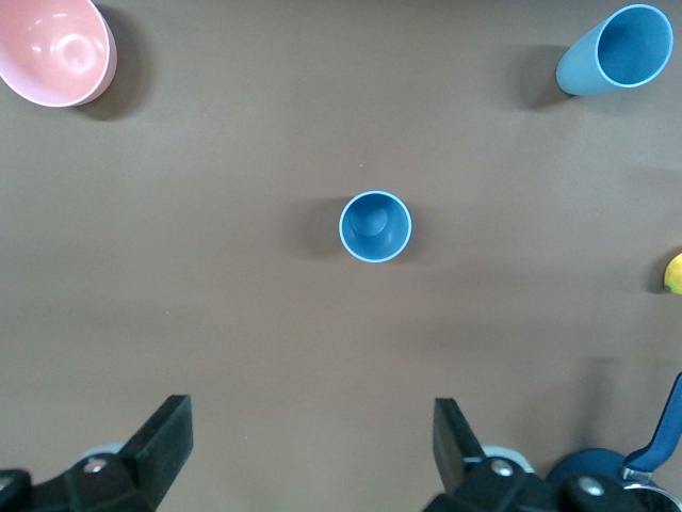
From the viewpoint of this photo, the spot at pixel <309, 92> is 20 inches away.
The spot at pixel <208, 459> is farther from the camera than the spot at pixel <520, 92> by 4 inches.
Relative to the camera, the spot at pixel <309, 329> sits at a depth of 23 inches.
